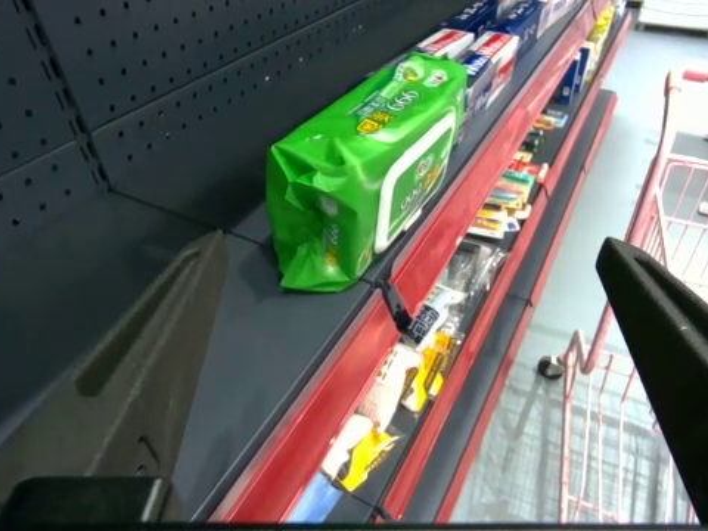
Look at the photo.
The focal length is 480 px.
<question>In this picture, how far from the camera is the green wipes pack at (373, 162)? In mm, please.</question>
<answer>Approximately 299 mm.</answer>
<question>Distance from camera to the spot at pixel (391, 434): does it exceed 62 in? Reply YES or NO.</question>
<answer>NO.</answer>
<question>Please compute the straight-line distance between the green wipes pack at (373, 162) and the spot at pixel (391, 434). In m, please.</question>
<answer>Approximately 0.509 m.</answer>
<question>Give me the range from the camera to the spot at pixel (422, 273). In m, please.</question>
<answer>Approximately 0.392 m.</answer>
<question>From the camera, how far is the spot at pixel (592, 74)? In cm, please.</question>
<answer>Approximately 156.5 cm.</answer>
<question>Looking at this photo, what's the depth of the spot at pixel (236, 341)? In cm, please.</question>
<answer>Approximately 32.9 cm.</answer>
